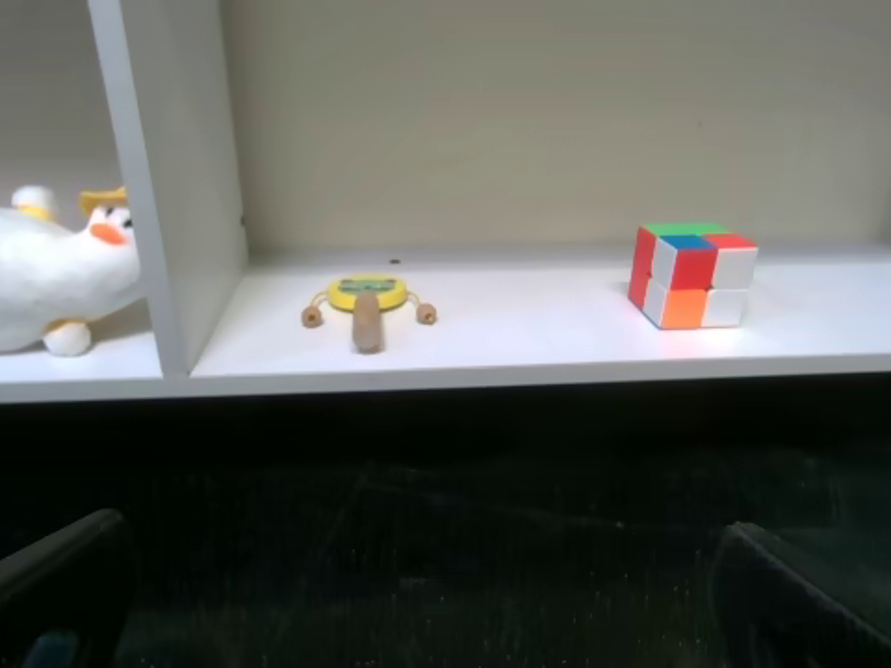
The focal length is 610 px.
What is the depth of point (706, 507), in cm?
34.5
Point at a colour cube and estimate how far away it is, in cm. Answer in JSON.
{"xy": [693, 258], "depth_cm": 33.9}
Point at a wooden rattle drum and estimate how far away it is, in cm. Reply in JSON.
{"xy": [366, 295], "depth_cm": 37.5}
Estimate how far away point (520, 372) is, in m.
0.324
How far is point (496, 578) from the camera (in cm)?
30.5
